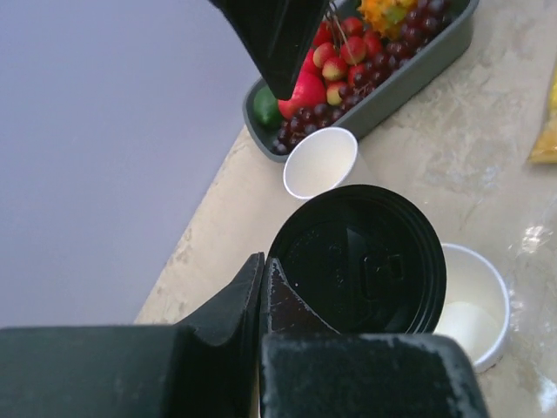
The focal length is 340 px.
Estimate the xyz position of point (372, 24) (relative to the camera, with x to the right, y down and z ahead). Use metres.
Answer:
(0.134, -0.285, 0.514)

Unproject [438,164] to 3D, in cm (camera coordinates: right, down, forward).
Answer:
(18.2, -5.6, 40.0)

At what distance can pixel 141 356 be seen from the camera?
0.03 meters

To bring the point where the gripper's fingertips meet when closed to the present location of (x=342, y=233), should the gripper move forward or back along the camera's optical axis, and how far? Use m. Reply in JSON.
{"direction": "forward", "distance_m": 0.029}

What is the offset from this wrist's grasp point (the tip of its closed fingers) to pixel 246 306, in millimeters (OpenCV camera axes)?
(-2, 1, -56)

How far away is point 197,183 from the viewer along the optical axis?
0.66m

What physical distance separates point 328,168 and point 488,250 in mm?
192

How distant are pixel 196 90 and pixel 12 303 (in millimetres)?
445

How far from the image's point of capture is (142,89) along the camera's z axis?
0.56 m

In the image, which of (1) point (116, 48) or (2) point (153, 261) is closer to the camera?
(1) point (116, 48)

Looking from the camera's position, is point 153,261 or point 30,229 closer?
point 30,229

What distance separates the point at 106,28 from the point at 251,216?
1.185 feet

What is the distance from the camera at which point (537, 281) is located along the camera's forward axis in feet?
0.95

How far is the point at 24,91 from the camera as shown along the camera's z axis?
0.46 m

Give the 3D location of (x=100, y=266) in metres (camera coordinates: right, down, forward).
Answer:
(-0.302, 0.089, 0.553)

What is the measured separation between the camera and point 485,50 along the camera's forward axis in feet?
1.44

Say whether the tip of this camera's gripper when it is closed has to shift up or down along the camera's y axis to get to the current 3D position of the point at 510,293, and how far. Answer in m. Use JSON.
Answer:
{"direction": "down", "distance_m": 0.047}

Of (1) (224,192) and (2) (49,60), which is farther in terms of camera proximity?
(1) (224,192)

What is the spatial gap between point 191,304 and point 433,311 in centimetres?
43.9

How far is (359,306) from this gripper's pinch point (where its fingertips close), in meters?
0.06

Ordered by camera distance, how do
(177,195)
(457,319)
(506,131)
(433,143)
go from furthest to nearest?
(177,195), (433,143), (506,131), (457,319)

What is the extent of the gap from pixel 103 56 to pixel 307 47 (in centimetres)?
43.0

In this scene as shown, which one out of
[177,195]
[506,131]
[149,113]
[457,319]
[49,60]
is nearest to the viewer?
[457,319]

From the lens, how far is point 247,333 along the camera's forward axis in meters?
0.08

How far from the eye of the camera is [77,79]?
494 millimetres

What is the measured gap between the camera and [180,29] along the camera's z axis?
0.59 m

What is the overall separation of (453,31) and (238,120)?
41.7cm
